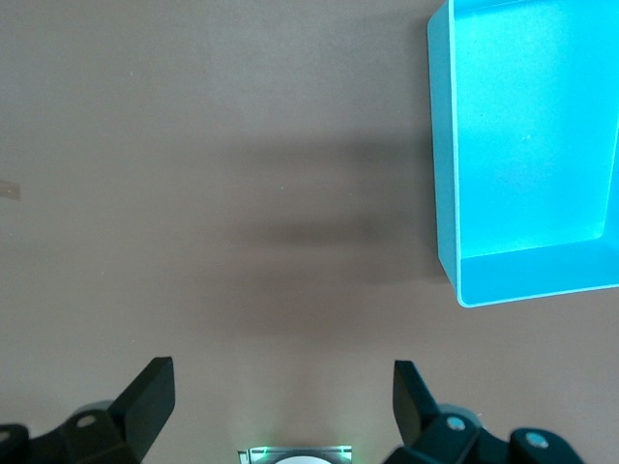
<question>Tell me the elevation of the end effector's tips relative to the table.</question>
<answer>The drop is 0.339 meters.</answer>
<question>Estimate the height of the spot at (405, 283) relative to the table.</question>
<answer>Its height is 0.000 meters.</answer>
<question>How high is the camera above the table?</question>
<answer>It's 0.471 meters up.</answer>
